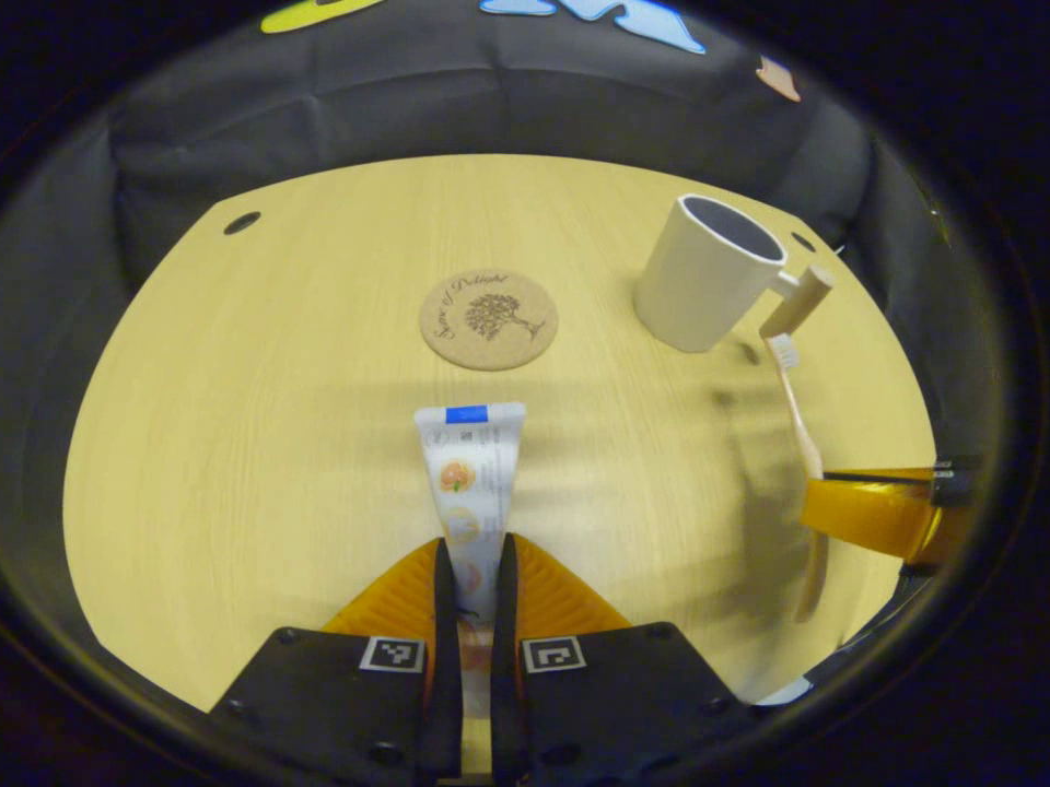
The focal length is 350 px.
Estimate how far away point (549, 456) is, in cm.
17.8
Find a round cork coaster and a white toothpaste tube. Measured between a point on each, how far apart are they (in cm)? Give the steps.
Round cork coaster: pixel (488, 320), depth: about 22.0 cm
White toothpaste tube: pixel (468, 435), depth: about 13.8 cm
Offset across the image: about 7.5 cm
Depth offset = 22.0 - 13.8 = 8.2 cm
Distance = sqrt(offset across the image^2 + depth offset^2) = sqrt(7.5^2 + 8.2^2) = 11.1 cm
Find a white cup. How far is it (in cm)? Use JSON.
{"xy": [716, 260], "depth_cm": 14.5}
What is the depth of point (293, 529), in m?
0.157
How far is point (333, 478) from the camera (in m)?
0.173
